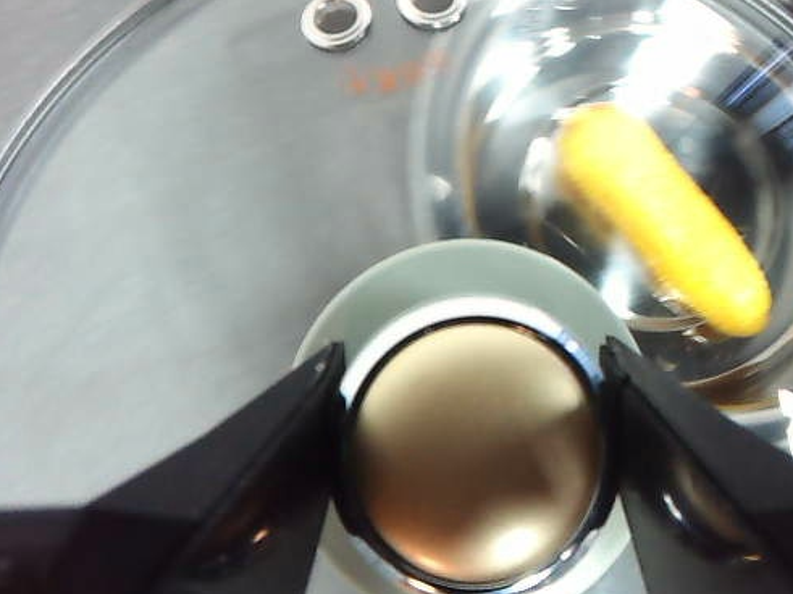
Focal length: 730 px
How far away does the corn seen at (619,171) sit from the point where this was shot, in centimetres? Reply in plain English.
Along the camera's viewing axis, the corn seen at (619,171) is 32.2cm out.
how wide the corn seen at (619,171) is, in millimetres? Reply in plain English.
The span of the corn seen at (619,171) from edge to edge is 38mm.
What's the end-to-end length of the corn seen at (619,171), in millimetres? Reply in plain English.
Based on the photo, the length of the corn seen at (619,171) is estimated at 125mm.
